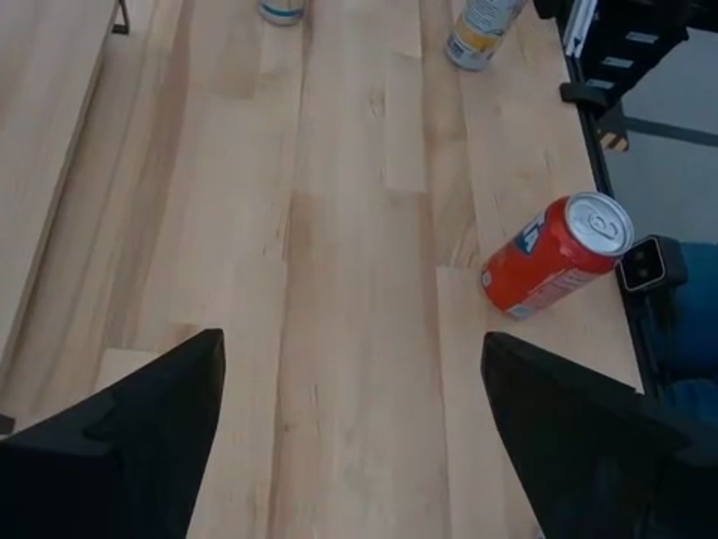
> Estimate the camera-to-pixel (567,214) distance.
36.5 centimetres
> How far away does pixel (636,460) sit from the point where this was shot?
6.7 centimetres
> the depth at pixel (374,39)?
57.3 centimetres
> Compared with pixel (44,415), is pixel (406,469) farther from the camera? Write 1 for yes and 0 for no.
1
